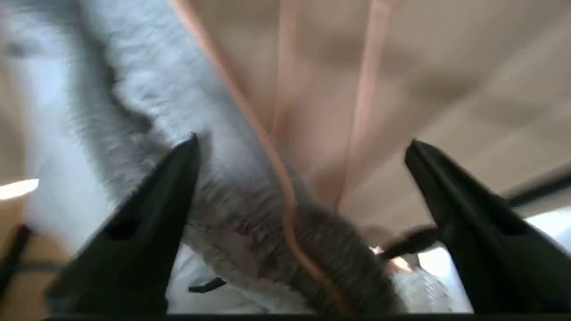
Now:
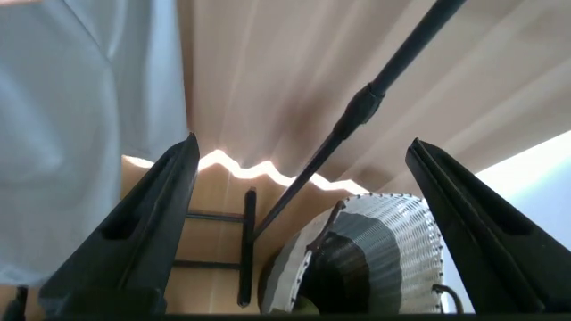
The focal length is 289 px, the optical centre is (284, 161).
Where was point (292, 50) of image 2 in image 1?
[320, 140]
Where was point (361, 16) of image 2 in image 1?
[389, 119]
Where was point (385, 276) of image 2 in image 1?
out of view
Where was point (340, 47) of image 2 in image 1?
[365, 139]
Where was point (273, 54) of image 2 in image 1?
[302, 143]
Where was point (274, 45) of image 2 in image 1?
[304, 136]
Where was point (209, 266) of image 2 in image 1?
out of view
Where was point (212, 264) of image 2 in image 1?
out of view
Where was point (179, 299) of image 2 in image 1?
out of view
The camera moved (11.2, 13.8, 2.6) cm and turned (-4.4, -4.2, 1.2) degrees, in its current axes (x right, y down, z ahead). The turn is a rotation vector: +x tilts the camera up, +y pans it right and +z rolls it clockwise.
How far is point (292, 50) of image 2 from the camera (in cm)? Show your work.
Match in image 1: (320, 140)
Lens distortion: small
Corrected for the turn = (320, 140) rotated by (4.4, 4.2, -1.2) degrees = (341, 116)
Parallax in y = 116 − 50 = 66 px
Pixels from centre = 116 − 161 = -45 px
Depth = (focal length × move down − pixels from centre × move ahead) / parallax = (289 × 13.8 − (-45) × 2.6) / 66 = (3988.2 − (-117)) / 66 = 4105.2 / 66 = 62.2 cm
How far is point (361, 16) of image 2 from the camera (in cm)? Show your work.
Match in image 1: (389, 119)
Lens distortion: small
Corrected for the turn = (389, 119) rotated by (4.4, 4.2, -1.2) degrees = (414, 92)
Parallax in y = 92 − 16 = 76 px
Pixels from centre = 92 − 161 = -69 px
Depth = (focal length × move down − pixels from centre × move ahead) / parallax = (289 × 13.8 − (-69) × 2.6) / 76 = (3988.2 − (-179.4)) / 76 = 4167.6 / 76 = 54.8 cm
